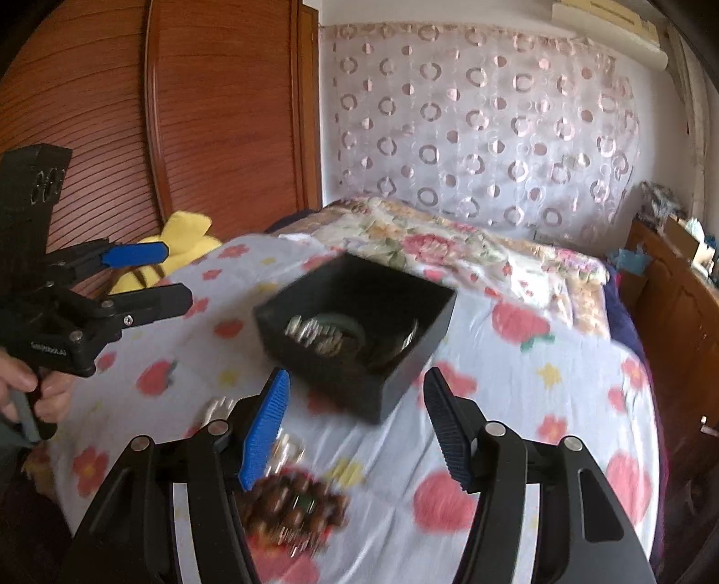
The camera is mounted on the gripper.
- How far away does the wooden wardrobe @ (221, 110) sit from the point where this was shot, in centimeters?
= 74.7
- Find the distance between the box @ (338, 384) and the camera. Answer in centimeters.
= 18.2
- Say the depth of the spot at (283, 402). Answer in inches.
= 4.0
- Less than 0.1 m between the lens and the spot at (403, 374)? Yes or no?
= No
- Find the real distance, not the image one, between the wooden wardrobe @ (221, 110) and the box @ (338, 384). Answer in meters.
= 1.016
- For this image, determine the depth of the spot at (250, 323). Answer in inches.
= 11.1
